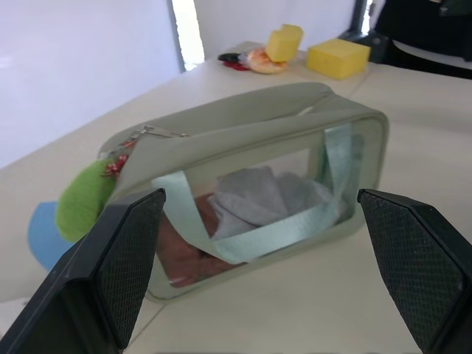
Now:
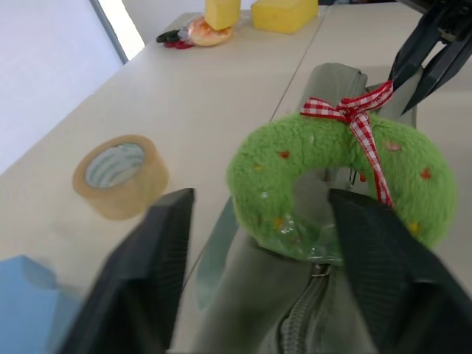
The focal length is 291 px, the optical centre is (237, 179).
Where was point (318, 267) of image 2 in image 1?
moved
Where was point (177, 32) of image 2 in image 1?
[237, 55]
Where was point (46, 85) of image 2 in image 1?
[115, 73]
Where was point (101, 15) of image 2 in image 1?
[176, 26]
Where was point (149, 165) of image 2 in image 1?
hidden
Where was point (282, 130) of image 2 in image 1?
moved
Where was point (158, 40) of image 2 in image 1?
[219, 58]
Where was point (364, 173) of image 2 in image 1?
moved
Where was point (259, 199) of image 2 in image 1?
moved
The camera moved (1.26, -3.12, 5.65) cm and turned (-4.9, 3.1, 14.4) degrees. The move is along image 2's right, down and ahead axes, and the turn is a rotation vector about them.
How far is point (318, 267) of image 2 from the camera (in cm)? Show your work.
Match in image 1: it moved, so can't triangulate
Depth by eye: about 11.1 cm
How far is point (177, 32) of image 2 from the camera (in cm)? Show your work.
Match in image 1: (237, 55)
Lens distortion: small
Corrected for the turn = (237, 55) rotated by (4.9, -3.1, -14.4) degrees = (186, 30)
Disparity in x = 186 - 177 = 9 px, too small to triangulate
Depth by eye: about 62.6 cm
